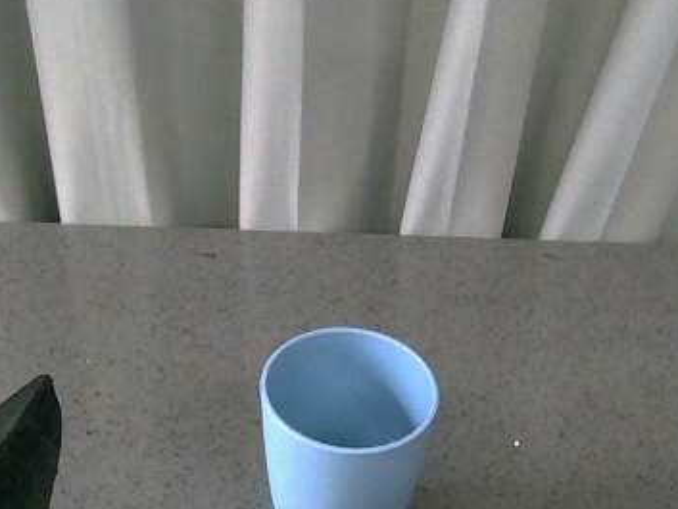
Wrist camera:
Current distance from fingertips to the blue cup? Roughly is fine. 29 centimeters
